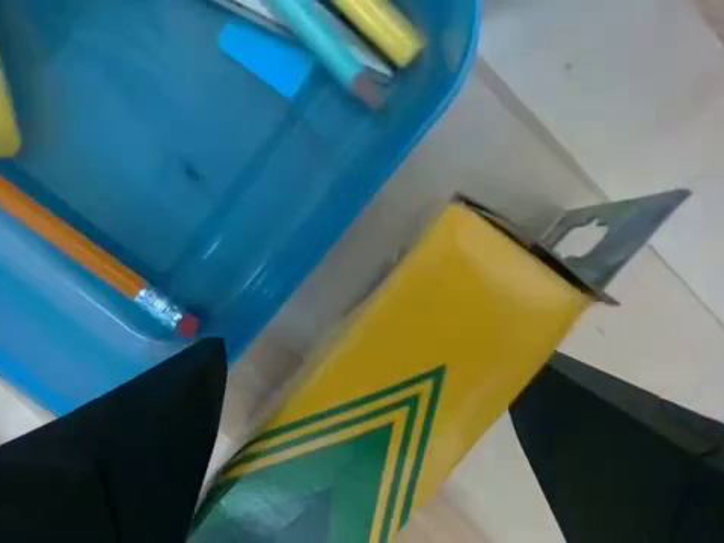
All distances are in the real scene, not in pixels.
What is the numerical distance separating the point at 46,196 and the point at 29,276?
0.025 m

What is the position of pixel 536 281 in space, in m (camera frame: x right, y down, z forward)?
(0.025, 0.001, 0.073)

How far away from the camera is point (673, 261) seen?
5.81 inches

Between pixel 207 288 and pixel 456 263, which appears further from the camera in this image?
pixel 207 288

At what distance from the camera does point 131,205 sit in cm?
14.2

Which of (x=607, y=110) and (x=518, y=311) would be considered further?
(x=607, y=110)

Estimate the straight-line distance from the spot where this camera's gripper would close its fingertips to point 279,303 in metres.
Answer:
0.043

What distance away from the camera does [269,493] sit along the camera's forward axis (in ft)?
0.254

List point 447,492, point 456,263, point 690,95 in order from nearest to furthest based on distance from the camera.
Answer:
point 456,263 → point 690,95 → point 447,492

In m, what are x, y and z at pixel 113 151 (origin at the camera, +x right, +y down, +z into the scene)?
(-0.073, -0.035, 0.138)

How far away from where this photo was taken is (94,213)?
0.465 feet

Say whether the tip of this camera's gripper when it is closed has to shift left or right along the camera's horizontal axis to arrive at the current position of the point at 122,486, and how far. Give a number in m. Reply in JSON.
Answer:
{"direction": "left", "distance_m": 0.032}

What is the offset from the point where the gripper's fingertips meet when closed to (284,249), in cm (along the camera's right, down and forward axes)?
(-2.4, -2.5, 3.6)

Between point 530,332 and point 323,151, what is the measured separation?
0.281ft

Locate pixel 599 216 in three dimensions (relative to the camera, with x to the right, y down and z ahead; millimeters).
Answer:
(55, -13, 119)

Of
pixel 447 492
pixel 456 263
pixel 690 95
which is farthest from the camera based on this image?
pixel 447 492

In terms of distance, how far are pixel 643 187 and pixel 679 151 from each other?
1.3 cm

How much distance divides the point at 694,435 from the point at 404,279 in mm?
43

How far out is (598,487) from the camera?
7.9cm

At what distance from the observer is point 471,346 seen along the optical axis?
2.95 inches

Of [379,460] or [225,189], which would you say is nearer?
[379,460]

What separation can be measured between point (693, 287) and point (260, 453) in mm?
135

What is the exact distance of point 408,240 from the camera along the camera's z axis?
14.5cm

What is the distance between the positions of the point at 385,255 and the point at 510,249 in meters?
0.075

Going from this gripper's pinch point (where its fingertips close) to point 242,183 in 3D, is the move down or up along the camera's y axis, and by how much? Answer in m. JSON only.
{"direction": "up", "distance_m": 0.045}

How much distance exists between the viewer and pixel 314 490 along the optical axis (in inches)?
3.04

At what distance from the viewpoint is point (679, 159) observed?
14.1 cm
